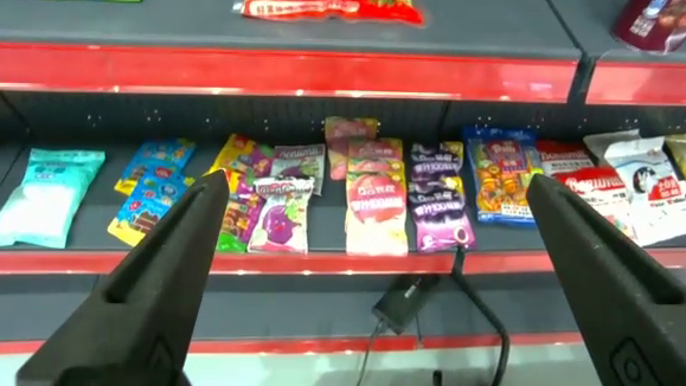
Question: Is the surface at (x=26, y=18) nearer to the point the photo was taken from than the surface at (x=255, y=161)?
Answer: Yes.

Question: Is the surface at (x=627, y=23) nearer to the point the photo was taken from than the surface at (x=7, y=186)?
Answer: Yes.

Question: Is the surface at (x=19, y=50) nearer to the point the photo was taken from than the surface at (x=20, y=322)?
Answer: Yes.

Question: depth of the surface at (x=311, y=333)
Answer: About 1001 millimeters from the camera.

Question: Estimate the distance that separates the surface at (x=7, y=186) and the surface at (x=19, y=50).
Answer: roughly 548 millimeters

